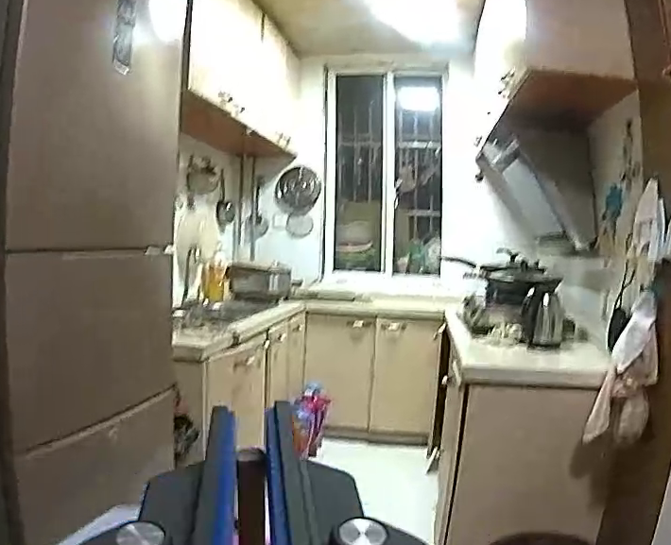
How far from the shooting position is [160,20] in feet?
3.99

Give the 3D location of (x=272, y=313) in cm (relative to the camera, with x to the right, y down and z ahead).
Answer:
(-29.8, 19.3, 274.7)

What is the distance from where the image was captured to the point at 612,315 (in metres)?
1.81

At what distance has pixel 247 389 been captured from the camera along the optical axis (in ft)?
7.16

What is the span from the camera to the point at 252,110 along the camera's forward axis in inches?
104.70

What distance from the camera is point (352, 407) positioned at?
10.510 feet

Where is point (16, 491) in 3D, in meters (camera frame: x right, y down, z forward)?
(-0.542, 0.384, 0.843)

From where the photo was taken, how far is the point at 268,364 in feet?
8.16

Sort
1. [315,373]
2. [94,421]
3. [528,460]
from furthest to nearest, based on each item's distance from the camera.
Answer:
[315,373]
[528,460]
[94,421]

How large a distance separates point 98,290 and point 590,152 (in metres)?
1.95

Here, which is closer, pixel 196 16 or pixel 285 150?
pixel 196 16

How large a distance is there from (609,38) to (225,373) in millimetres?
1684

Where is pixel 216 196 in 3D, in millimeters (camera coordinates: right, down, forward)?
(-669, -433, 3235)

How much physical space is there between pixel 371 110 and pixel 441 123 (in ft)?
1.50

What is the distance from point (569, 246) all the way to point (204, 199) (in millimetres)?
1887

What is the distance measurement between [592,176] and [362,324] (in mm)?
1501

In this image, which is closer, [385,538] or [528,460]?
[385,538]

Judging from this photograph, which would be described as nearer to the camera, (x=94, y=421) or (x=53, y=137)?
(x=53, y=137)

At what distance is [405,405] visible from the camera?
3.13 m

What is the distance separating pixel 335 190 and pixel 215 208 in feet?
2.76

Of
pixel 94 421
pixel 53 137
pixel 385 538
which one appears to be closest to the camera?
pixel 385 538

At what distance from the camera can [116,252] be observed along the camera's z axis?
44.46 inches

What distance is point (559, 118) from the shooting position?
2.14m
